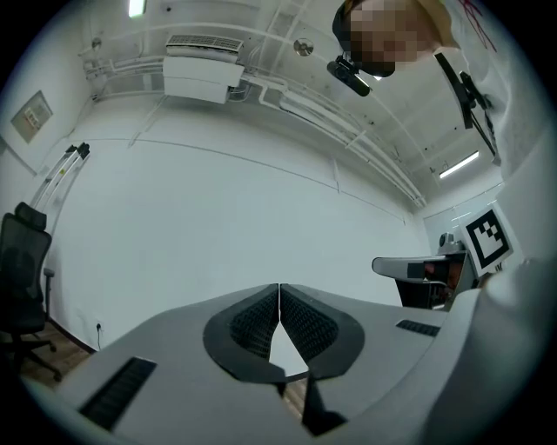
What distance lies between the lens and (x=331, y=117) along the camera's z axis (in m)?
1.35

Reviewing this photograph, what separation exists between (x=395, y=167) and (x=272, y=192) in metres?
2.35

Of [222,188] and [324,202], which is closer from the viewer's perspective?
[222,188]

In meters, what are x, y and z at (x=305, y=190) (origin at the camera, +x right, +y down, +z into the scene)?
(0.308, -0.352, 1.459)

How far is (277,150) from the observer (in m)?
1.49

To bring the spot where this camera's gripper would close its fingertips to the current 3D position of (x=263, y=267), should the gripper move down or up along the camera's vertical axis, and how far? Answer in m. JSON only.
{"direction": "down", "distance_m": 0.319}

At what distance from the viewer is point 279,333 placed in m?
0.91

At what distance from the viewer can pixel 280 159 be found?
1464 mm

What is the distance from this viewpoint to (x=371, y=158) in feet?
5.65

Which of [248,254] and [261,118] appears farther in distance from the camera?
[261,118]

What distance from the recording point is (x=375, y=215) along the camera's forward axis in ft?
6.39

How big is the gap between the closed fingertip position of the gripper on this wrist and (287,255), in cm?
106.0

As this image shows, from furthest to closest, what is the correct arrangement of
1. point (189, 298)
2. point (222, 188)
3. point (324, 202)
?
point (324, 202), point (222, 188), point (189, 298)

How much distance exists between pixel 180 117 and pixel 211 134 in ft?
1.74

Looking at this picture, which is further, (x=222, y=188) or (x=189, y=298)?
(x=222, y=188)

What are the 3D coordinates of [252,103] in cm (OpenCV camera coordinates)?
(-39.6, -179.4, 158.0)

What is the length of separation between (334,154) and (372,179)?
1.07 m

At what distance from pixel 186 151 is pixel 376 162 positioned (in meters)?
2.64

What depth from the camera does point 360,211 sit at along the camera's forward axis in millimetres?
1784

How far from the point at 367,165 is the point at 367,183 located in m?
0.68

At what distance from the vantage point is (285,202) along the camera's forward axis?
1300 mm

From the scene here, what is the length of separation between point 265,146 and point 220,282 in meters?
1.49

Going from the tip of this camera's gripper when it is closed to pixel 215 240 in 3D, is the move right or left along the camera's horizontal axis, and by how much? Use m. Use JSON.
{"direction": "left", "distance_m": 0.495}

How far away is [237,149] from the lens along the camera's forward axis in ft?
4.20

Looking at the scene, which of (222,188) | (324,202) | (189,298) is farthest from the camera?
(324,202)

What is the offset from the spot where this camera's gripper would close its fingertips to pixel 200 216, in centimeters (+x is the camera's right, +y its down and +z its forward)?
(-62.7, -9.0, 84.0)

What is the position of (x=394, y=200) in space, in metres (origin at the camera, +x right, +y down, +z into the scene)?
(2.861, -0.525, 2.612)
